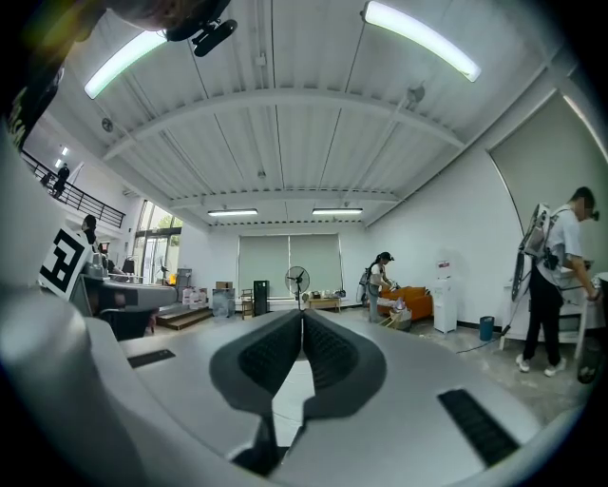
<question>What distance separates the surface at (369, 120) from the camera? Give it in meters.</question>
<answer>Approximately 1.33 m.</answer>
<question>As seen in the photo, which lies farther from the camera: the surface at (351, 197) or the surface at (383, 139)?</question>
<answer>I think the surface at (351, 197).</answer>
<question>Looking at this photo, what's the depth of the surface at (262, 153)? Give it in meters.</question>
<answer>Roughly 1.84 m from the viewpoint.</answer>
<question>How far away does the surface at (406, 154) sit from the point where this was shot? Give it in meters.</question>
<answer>I'd say 1.79 m.</answer>
